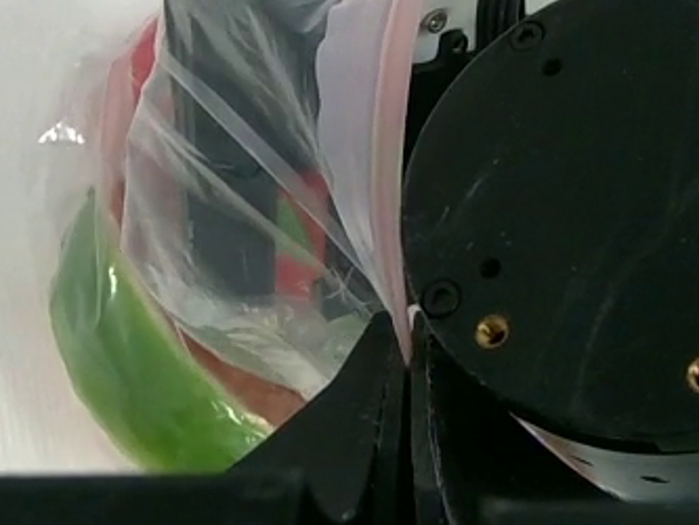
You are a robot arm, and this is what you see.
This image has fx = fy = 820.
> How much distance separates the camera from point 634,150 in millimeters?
97
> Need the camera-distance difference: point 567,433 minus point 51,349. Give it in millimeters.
-232
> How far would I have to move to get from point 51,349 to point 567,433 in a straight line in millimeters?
271
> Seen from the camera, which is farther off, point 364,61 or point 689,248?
point 364,61
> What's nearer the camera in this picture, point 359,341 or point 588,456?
point 588,456
